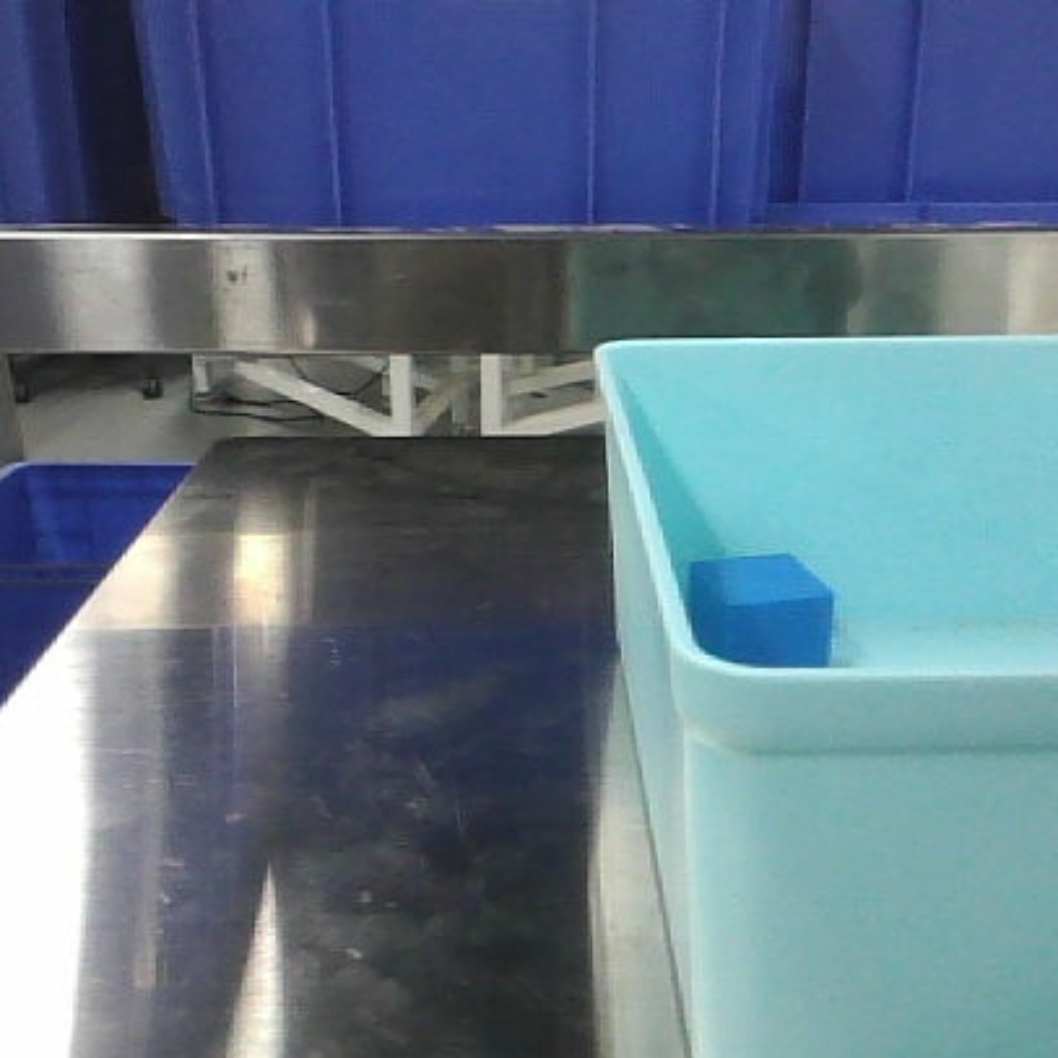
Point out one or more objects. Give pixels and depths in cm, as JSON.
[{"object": "blue crate", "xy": [261, 115], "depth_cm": 68.1}, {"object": "blue crate", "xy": [877, 113], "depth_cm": 78.3}, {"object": "stainless steel shelf rail", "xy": [79, 292], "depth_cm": 63.3}]
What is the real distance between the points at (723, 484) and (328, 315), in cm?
29.0
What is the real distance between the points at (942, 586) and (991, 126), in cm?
48.8
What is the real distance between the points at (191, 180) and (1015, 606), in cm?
49.6
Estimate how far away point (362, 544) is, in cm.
68.3
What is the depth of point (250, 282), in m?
0.631
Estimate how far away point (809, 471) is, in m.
0.425
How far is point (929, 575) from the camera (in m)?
0.437
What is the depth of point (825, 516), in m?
0.429
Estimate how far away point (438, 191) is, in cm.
69.5
